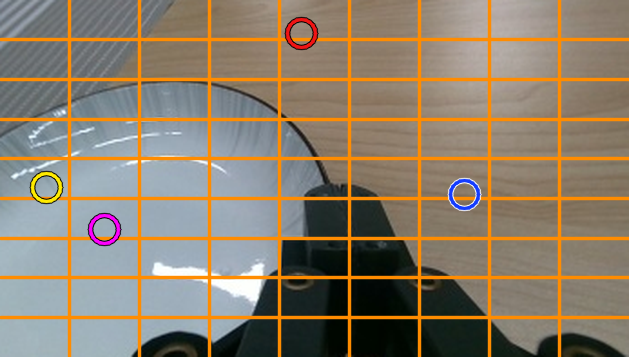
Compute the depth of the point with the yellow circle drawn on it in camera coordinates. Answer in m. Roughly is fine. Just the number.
0.18
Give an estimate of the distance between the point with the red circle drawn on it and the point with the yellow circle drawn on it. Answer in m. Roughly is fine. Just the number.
0.18
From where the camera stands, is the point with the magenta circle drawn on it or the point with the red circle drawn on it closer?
point with the magenta circle drawn on it
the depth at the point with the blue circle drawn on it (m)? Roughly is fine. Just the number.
0.17
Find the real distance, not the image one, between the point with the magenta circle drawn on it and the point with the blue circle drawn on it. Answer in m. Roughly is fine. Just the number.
0.16
